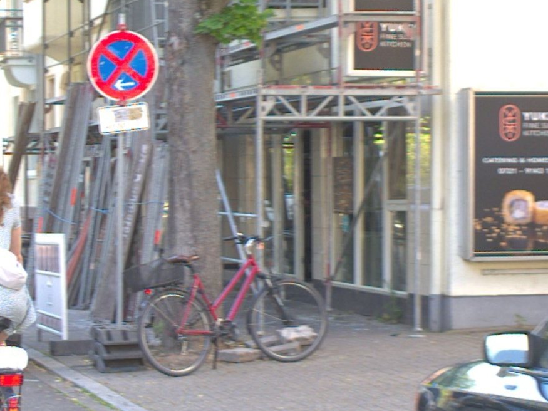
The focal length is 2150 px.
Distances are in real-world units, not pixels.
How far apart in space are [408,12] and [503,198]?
6.55ft

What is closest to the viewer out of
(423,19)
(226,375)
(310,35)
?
(226,375)

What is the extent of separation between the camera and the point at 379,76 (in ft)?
67.4

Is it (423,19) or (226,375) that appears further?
(423,19)

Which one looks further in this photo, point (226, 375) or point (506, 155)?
point (506, 155)

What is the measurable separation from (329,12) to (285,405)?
9873 mm

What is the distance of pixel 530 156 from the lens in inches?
797

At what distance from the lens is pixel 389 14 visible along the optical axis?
20.5 meters

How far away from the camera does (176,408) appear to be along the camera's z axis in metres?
15.5

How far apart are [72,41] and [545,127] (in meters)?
21.8

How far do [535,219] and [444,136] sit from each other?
1.35 meters

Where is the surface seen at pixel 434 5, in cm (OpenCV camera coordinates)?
(148, -184, 1994)

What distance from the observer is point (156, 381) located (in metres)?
17.4

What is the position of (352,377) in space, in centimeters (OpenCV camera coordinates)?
(62, 136, 1707)

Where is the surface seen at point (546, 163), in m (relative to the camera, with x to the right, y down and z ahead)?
(2.55, -0.39, 20.26)

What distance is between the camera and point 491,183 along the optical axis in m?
20.2

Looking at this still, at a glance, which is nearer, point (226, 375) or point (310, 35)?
point (226, 375)

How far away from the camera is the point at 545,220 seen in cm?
2036

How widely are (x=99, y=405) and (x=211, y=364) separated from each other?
172 cm

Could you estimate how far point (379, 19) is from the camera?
65.5 ft

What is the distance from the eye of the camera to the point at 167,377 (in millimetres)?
17688

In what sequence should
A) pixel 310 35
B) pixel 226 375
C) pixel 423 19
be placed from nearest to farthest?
pixel 226 375
pixel 423 19
pixel 310 35

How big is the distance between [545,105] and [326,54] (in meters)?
5.53
